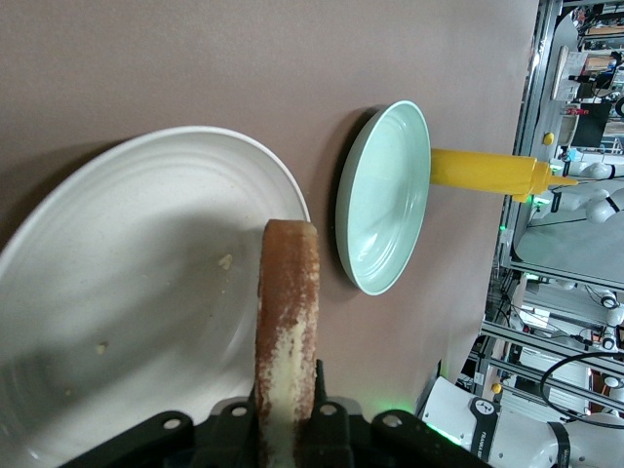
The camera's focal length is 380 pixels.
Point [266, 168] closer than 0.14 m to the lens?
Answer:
no
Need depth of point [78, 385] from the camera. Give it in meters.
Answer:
Measured from the camera, point [78, 385] is 0.169 m away.
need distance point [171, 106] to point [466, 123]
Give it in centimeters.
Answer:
A straight line from point [171, 106] to point [466, 123] would be 59.8 cm long.
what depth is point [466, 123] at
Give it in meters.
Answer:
In camera coordinates, point [466, 123] has a depth of 0.663 m.
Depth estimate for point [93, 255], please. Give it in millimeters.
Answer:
The distance from the camera to point [93, 255] is 162 mm.
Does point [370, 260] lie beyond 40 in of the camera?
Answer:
no
